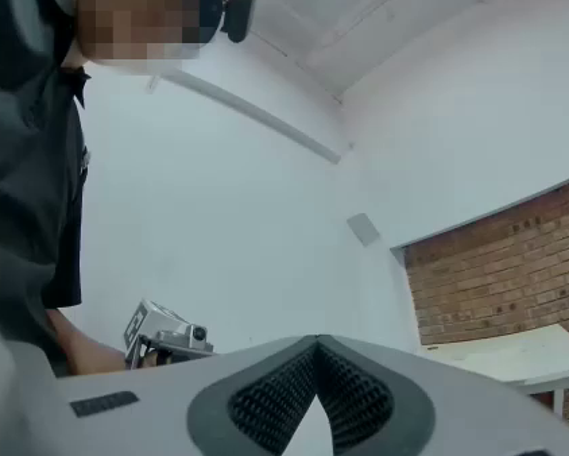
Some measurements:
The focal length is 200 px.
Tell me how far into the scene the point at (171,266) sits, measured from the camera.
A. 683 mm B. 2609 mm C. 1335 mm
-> A
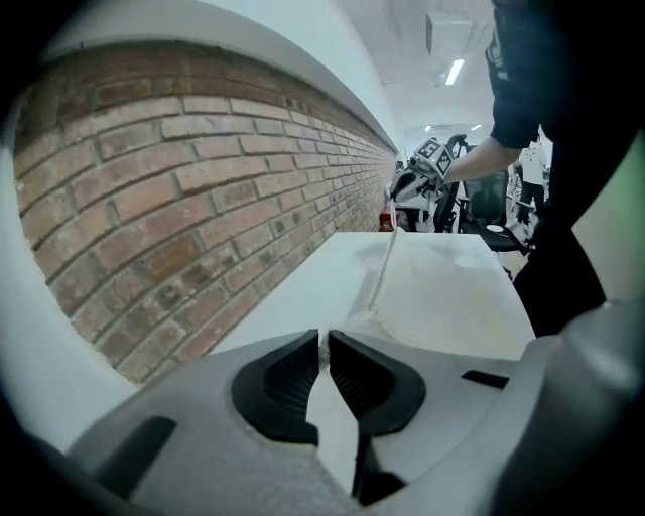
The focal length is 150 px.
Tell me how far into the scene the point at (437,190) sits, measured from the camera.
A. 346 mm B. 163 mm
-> A
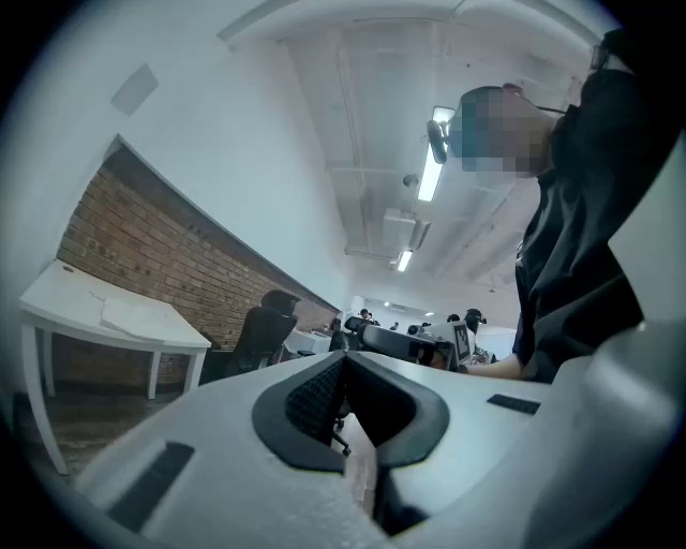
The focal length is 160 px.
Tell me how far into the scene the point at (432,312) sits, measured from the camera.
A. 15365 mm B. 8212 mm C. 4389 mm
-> C
